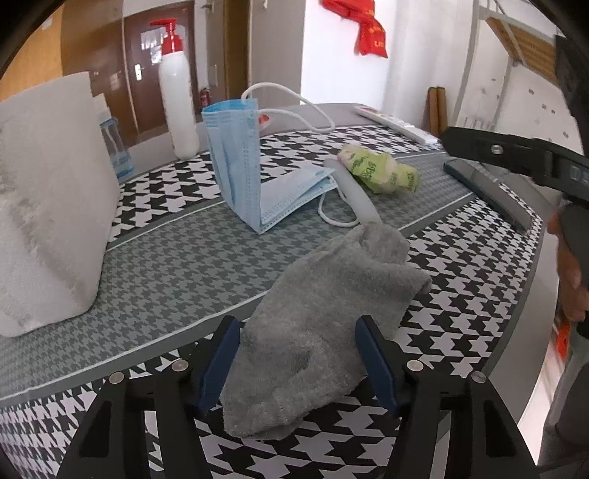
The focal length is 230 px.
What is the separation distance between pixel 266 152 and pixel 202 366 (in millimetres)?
260

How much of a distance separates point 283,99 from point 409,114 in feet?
3.763

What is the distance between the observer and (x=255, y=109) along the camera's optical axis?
119mm

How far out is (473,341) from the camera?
0.112 meters

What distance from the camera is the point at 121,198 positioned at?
21.5 cm

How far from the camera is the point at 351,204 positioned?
0.618ft

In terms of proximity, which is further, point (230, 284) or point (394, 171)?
point (394, 171)

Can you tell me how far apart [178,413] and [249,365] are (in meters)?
0.058

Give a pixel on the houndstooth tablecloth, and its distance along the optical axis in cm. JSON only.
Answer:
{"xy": [465, 298], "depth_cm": 13.7}

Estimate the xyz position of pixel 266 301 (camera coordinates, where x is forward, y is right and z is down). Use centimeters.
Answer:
(13.2, -1.7, 3.6)

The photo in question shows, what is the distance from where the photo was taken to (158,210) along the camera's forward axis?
19.6 cm

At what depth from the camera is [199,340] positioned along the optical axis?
0.377 feet

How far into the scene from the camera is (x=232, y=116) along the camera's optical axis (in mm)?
120

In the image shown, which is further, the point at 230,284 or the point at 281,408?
the point at 230,284

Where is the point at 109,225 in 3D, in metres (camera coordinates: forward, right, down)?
(0.175, -0.181, -0.019)

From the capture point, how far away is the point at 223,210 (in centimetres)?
19.5

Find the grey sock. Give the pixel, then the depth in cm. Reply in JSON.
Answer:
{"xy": [317, 328], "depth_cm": 11.6}

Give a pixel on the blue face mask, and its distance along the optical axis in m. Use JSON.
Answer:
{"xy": [257, 177], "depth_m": 0.145}

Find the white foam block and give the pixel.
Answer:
(42,208)

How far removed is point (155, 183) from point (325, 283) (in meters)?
0.224

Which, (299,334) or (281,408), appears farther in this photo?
(299,334)
